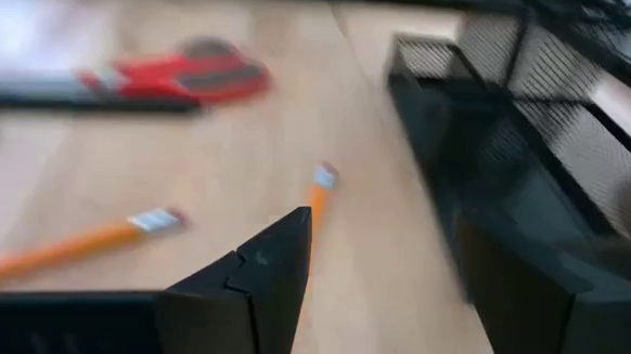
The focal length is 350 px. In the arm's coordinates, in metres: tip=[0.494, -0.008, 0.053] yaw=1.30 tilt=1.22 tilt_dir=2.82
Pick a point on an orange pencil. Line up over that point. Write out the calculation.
Orange pencil: pixel (131, 230)
Where the gripper would land: (352, 315)
Offset right in the image ~ -0.103 m
Offset up in the image ~ 0.028 m
Image right, in the arm's axes = (cos(yaw), sin(yaw)) = (cos(1.30), sin(1.30)) = (0.267, 0.964)
Image up, in the arm's axes = (-sin(yaw), cos(yaw)) = (-0.964, 0.267)
Move = offset right * image right + offset up * image up = -0.103 * (0.267, 0.964) + 0.028 * (-0.964, 0.267) = (-0.054, -0.092) m
Goal = tip + move = (0.494, -0.008) + (-0.054, -0.092) = (0.440, -0.100) m
Distance to move = sqrt((-0.054)**2 + (-0.092)**2) = 0.107 m
Lined up already (within 0.02 m)? 0.107 >= 0.02, so no
